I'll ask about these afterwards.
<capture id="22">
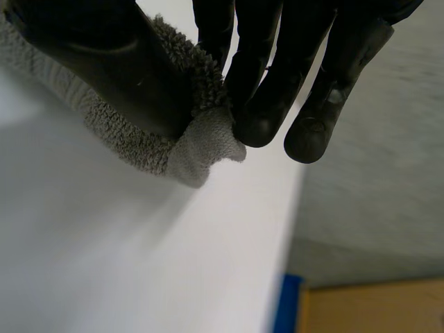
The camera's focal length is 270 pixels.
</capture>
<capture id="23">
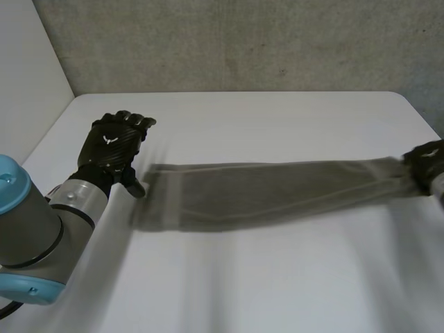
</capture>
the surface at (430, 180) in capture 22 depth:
0.625 m
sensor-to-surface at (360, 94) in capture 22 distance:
0.587 m
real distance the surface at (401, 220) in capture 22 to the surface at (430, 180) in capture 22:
0.139 m
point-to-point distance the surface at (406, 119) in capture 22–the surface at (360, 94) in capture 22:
0.111 m
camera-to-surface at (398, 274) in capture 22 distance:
0.803 m
